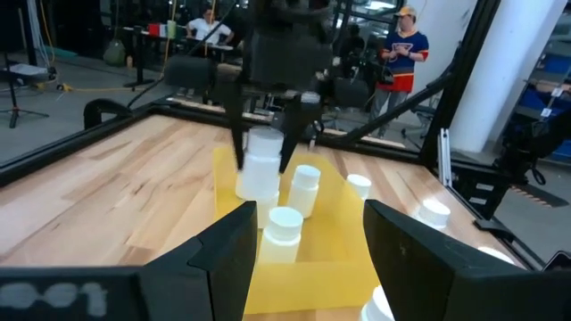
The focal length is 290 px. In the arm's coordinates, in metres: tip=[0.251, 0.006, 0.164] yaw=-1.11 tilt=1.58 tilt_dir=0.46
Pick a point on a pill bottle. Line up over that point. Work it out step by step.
Pill bottle: at (261, 165)
Going straight down, the gripper lands: below the image
Offset right in the image ≈ -0.027 m
Offset up in the image ≈ 0.173 m
Image right, in the arm's axes = (cos(yaw), sin(yaw)) = (cos(-1.11), sin(-1.11)) = (0.445, -0.896)
Image up, in the arm's axes = (-sin(yaw), cos(yaw)) = (0.896, 0.445)
Move = offset right × image right + offset up × image up = -0.027 × (0.445, -0.896) + 0.173 × (0.896, 0.445) = (0.143, 0.101) m
New position = tip + move = (0.251, 0.006) + (0.143, 0.101) = (0.394, 0.107) m
Length of the move = √(0.143² + 0.101²) = 0.175 m
Already lined up (within 0.02 m)? 0.175 ≥ 0.02, so no
